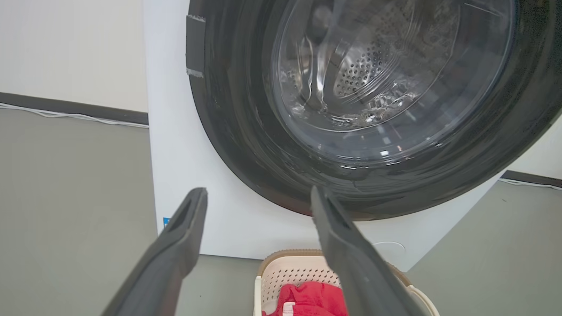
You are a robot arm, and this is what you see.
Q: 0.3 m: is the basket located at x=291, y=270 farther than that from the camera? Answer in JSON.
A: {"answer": true}
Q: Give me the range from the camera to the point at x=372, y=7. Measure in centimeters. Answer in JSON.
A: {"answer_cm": 32.0}
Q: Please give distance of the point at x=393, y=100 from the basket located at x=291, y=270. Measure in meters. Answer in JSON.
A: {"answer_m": 0.340}
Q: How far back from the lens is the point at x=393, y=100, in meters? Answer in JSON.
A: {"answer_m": 0.400}
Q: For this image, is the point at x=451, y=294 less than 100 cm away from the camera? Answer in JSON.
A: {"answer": true}
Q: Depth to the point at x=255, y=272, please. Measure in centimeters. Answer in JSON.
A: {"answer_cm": 56.8}
